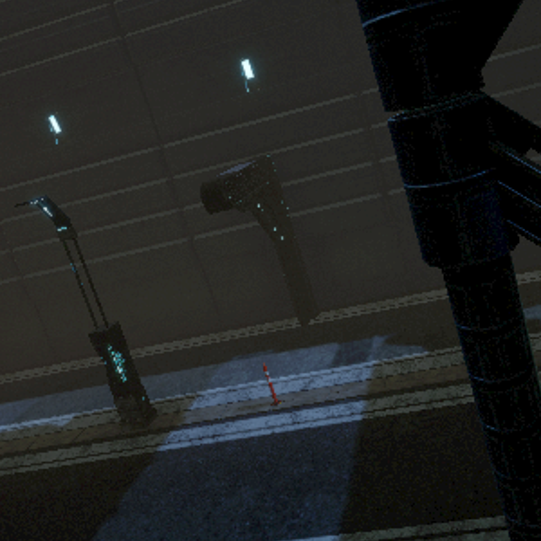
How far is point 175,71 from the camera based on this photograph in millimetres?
16267

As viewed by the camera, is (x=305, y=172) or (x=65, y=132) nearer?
(x=305, y=172)

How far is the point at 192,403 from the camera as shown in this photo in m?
14.8

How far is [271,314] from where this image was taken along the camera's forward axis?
18.1 metres

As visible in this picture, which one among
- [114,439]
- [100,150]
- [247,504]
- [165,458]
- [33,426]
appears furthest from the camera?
[100,150]

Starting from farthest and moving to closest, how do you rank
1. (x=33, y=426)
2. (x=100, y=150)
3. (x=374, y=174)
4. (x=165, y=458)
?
(x=100, y=150) > (x=33, y=426) > (x=374, y=174) > (x=165, y=458)

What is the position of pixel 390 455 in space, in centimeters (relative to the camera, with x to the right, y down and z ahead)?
(212, 312, 1021)

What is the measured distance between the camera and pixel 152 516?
11.1 meters

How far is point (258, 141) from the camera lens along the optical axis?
16.1 meters

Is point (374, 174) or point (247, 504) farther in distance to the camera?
point (374, 174)

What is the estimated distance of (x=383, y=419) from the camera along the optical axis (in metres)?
11.3

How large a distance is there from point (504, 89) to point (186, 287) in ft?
36.2

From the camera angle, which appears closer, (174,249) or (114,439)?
(114,439)

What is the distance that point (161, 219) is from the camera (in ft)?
58.4

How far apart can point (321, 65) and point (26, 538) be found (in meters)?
12.0

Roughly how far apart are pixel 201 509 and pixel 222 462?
1.20 metres

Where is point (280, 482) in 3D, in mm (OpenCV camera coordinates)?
(269, 3581, 10675)

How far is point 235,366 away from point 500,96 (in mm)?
9839

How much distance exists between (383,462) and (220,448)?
367cm

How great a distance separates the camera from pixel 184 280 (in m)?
18.6

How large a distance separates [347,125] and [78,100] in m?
8.00

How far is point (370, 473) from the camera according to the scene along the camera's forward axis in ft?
32.7

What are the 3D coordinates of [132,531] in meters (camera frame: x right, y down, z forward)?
(-2.19, 4.29, 10.98)
